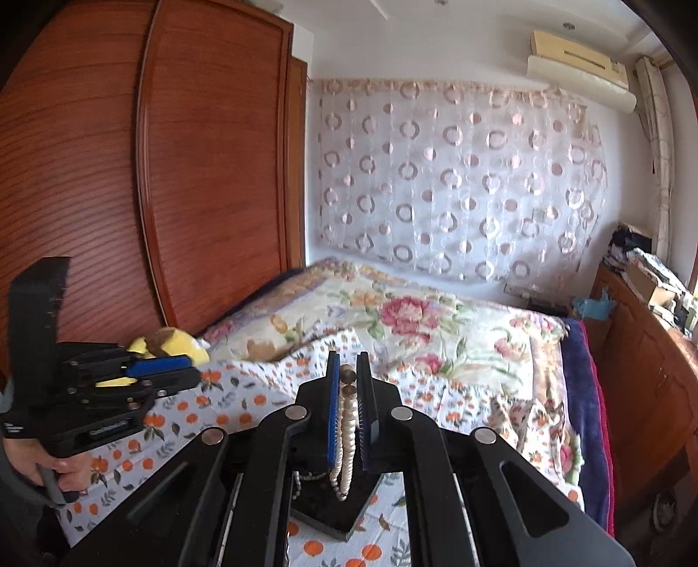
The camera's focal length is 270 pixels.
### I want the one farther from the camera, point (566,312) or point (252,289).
Of point (566,312) and point (252,289), the one sitting further away is point (566,312).

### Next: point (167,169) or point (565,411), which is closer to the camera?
In this photo, of point (167,169) and point (565,411), the one closer to the camera is point (565,411).

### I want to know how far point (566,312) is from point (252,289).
Taking depth into account, point (566,312) and point (252,289) are 2.04 meters apart.

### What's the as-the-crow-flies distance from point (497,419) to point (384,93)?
The actual distance between point (497,419) and point (384,93) is close to 2.11 meters.

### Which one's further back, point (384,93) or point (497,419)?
Between point (384,93) and point (497,419), the greater distance from the camera belongs to point (384,93).

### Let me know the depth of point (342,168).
The depth of point (342,168) is 2.00 meters.

